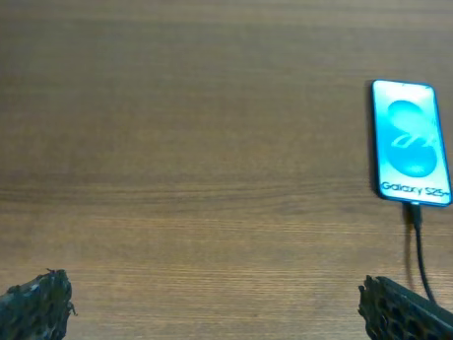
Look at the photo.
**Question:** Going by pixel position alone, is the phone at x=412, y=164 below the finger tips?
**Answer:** no

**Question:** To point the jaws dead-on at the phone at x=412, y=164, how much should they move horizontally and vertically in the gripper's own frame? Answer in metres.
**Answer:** right 0.21 metres and down 0.07 metres

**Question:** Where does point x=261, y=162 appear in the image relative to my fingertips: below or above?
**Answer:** above

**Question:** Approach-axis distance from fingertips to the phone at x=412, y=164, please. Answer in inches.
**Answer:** 10 inches

